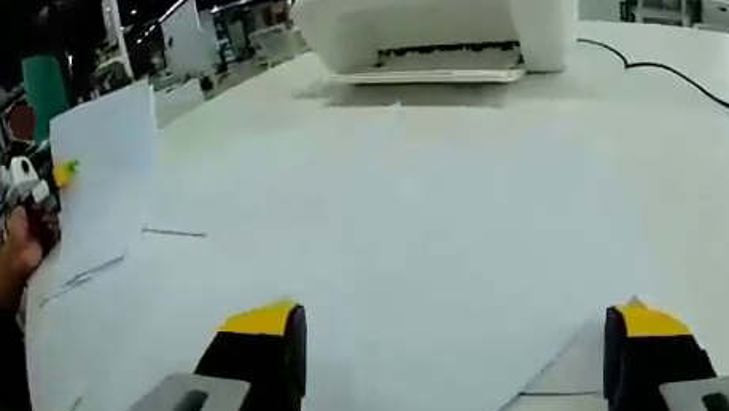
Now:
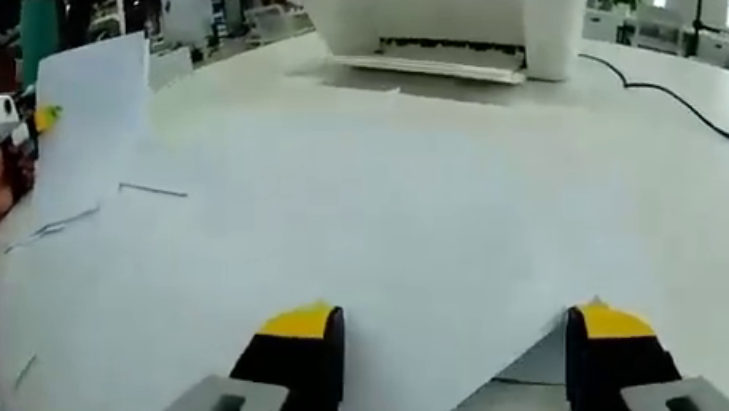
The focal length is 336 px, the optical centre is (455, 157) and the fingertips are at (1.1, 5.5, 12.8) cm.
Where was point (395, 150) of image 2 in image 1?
[399, 168]
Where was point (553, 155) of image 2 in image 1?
[552, 154]
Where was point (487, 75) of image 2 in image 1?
[484, 77]
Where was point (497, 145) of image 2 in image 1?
[497, 151]
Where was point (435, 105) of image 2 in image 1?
[436, 114]
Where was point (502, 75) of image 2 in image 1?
[498, 75]
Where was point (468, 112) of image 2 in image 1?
[469, 116]
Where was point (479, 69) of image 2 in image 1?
[475, 72]
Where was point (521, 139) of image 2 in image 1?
[520, 141]
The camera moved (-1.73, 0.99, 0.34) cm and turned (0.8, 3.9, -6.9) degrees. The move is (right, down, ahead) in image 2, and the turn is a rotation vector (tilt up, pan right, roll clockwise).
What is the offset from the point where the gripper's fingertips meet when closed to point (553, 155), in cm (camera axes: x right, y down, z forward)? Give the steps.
Match in image 1: (552, 154)
Lens distortion: small
Corrected for the turn = (552, 154) rotated by (-0.8, -3.9, 6.9) degrees = (527, 169)
Disparity in x = 527 − 553 = -26 px
Pixels from centre = 527 − 455 = 72 px
Depth = (focal length × move right − pixels from centre × move ahead) / disparity = (336 × (-1.73) − 72 × 0.34) / (-26) = (-581.28 − 24.48) / (-26) = -605.76 / (-26) = 23.3 cm
Right of the camera ≈ 7.0 cm
Down from the camera ≈ -0.2 cm
From the fingertips = (right, down, depth) − fingertips = (7.0, -0.2, 23.3) − (1.1, 5.5, 12.8) = (5.9, -5.7, 10.5) cm
If I closed now, would that point be between the fingertips? no
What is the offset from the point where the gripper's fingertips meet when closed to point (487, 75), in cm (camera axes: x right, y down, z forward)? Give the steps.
Match in image 1: (484, 77)
Lens distortion: small
Corrected for the turn = (484, 77) rotated by (-0.8, -3.9, 6.9) degrees = (470, 85)
Disparity in x = 470 − 487 = -17 px
Pixels from centre = 470 − 455 = 15 px
Depth = (focal length × move right − pixels from centre × move ahead) / disparity = (336 × (-1.73) − 15 × 0.34) / (-17) = (-581.28 − 5.1) / (-17) = -586.38 / (-17) = 34.5 cm
Right of the camera ≈ 3.4 cm
Down from the camera ≈ -8.7 cm
From the fingertips = (right, down, depth) − fingertips = (3.4, -8.7, 34.5) − (1.1, 5.5, 12.8) = (2.3, -14.2, 21.7) cm
If I closed now, would that point be between the fingertips? no
